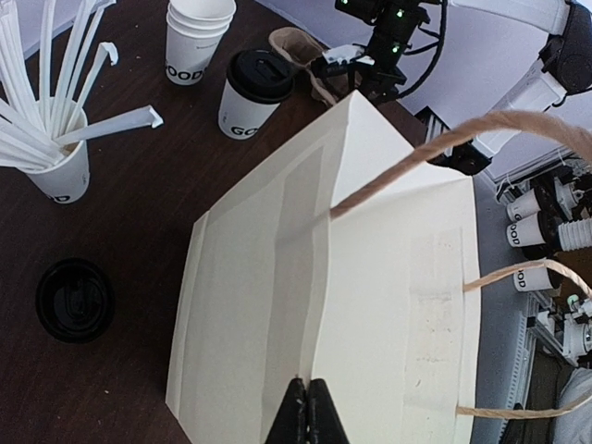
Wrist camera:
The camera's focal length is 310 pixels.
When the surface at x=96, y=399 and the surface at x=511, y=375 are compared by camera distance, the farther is the surface at x=511, y=375.
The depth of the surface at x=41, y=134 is 23 cm.
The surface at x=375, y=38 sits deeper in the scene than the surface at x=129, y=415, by 14 cm.
